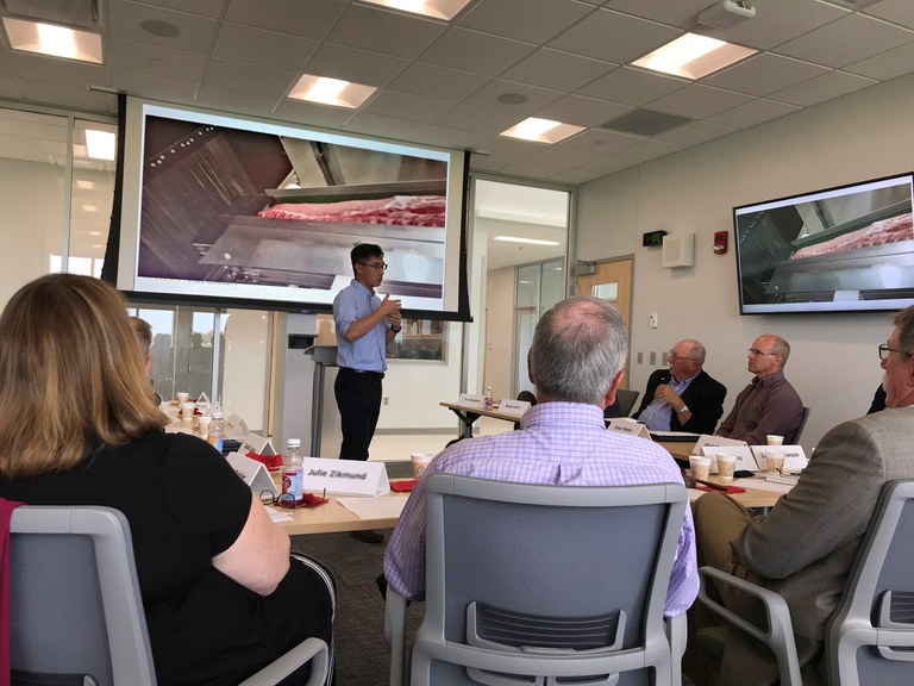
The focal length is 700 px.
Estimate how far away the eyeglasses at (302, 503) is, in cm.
192.0
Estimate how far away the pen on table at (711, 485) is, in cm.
239.6
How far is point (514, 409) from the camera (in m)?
5.164
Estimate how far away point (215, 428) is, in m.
2.814
